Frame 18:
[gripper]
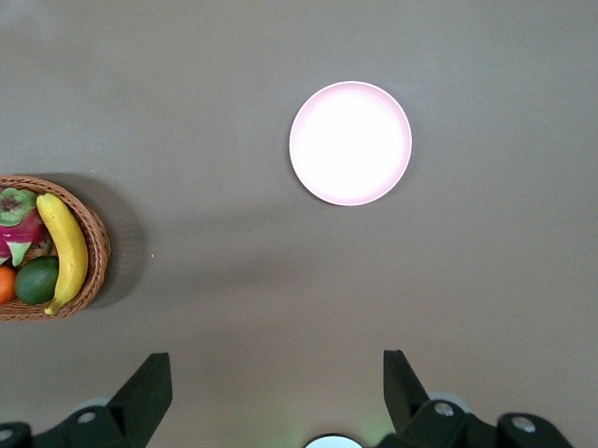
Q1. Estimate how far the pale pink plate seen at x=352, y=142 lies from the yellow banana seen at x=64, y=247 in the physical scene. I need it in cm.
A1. 48.5

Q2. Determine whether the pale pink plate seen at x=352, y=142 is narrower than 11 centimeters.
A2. No

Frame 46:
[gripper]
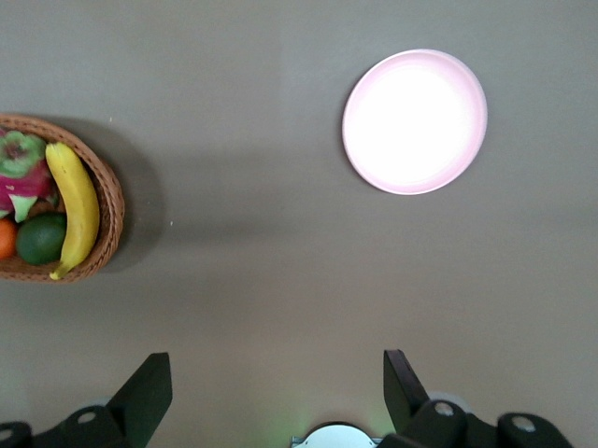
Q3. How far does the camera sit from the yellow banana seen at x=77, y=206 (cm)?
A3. 50.0

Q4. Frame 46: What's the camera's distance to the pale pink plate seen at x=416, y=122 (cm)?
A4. 51.2

